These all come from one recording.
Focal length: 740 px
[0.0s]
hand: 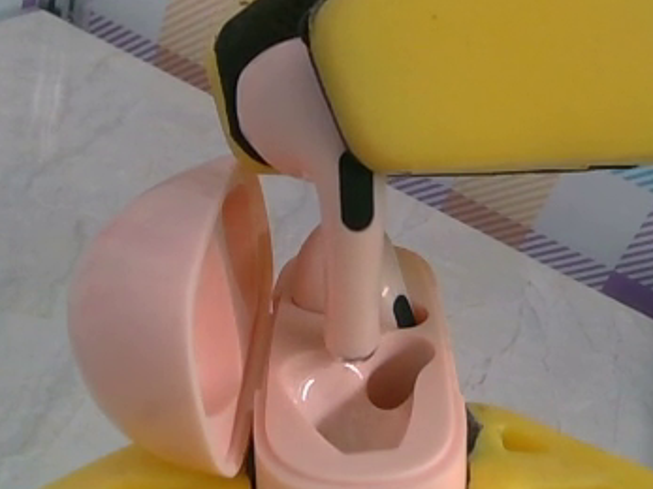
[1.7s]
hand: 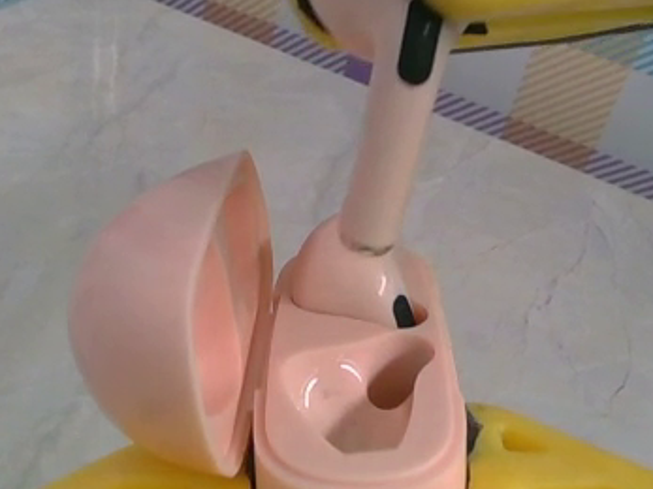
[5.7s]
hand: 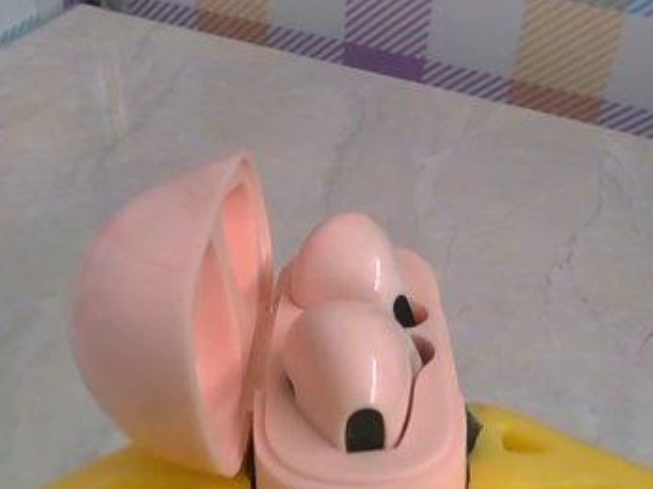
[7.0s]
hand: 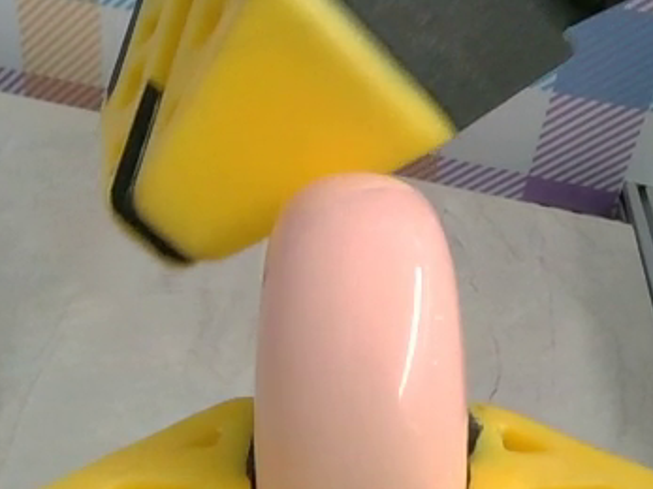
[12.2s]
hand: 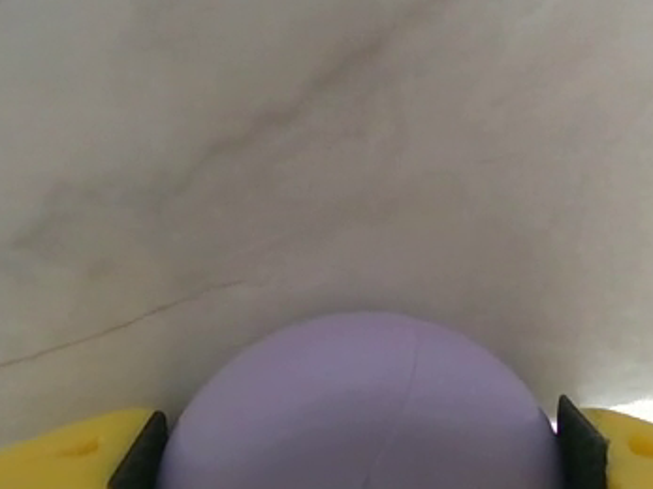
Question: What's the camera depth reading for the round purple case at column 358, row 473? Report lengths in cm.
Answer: It's about 7.6 cm away.

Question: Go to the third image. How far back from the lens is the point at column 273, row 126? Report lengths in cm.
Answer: It's roughly 59.7 cm from the lens.

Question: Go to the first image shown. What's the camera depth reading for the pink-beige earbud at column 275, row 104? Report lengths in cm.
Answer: That's 7.1 cm.

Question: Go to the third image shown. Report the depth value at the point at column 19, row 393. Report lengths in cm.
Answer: That's 39.4 cm.

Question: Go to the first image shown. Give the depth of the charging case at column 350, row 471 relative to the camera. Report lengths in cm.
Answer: Estimated at 6.4 cm.

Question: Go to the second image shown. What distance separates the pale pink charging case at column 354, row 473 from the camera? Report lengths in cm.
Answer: Estimated at 6.4 cm.

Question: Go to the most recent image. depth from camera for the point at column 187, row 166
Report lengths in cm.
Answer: Maybe 8.8 cm.

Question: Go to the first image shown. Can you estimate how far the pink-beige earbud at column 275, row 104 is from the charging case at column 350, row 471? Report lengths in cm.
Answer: approx 3.4 cm

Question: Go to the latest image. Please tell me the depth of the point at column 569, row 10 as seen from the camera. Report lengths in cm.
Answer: The depth is 8.7 cm.

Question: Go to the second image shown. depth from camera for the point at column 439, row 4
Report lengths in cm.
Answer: Close to 5.9 cm.

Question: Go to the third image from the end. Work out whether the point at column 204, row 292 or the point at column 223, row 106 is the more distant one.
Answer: the point at column 223, row 106

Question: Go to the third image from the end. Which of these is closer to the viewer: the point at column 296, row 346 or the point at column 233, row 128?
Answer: The closer one is the point at column 296, row 346.

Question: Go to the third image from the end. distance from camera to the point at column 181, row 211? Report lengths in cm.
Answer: Approximately 6.9 cm.

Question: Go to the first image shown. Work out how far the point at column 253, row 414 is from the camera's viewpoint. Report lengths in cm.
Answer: Roughly 7.1 cm.

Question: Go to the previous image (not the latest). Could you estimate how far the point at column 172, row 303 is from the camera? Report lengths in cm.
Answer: Depth: 49.2 cm.

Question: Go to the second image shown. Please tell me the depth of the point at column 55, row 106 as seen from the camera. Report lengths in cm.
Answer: 56.0 cm.

